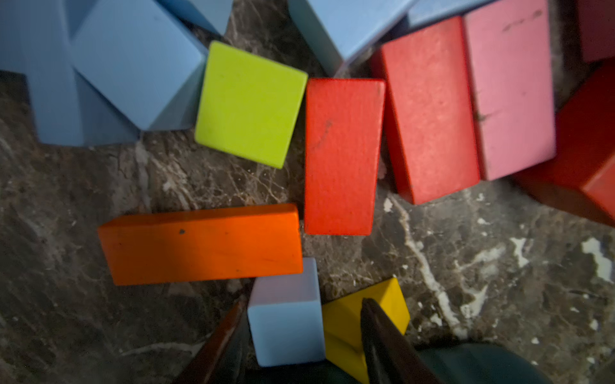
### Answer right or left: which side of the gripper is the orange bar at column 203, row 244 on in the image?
Left.

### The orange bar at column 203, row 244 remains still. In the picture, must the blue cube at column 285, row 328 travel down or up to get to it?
Up.

